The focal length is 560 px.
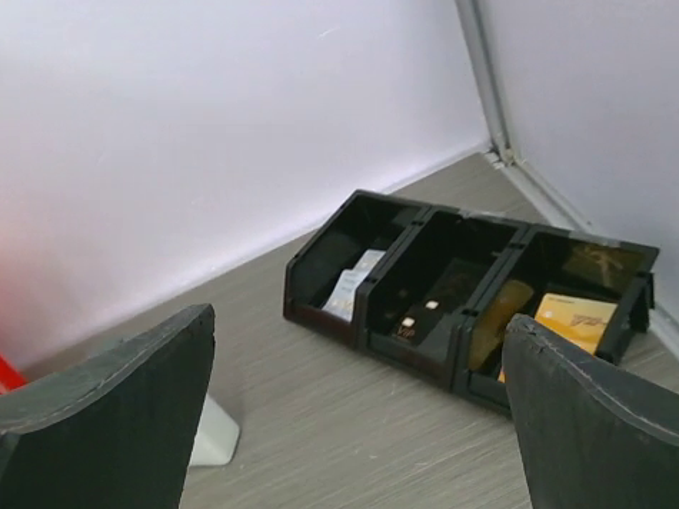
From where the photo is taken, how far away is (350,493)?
1.648 feet

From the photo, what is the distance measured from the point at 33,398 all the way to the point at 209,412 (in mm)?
500

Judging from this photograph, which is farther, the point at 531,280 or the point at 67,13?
the point at 67,13

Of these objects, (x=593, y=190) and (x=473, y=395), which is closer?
(x=473, y=395)

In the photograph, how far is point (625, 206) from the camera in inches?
21.41

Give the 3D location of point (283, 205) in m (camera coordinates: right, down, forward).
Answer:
(-0.082, -0.073, 0.838)

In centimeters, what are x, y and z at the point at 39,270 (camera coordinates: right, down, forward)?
(-43.2, 2.4, 82.2)

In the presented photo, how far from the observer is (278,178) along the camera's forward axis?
81.3cm

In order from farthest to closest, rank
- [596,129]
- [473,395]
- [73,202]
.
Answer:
[73,202] > [596,129] > [473,395]

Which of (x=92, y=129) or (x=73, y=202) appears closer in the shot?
(x=92, y=129)

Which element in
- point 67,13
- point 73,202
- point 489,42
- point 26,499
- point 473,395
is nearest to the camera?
point 26,499

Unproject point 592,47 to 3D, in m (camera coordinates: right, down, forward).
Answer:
(0.223, -0.182, 0.481)

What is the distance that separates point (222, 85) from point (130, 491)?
68.5 centimetres

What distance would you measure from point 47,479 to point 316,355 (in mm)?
573

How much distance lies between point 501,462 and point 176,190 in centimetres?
55.7

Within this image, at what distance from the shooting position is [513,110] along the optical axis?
74.2 centimetres

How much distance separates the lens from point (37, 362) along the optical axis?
2.859ft

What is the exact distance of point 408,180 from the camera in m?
0.843

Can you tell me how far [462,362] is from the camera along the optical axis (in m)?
0.491

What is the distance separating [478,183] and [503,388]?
14.26 inches

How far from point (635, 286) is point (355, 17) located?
18.54 inches

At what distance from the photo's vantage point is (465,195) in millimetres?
754

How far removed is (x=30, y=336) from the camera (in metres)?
0.879
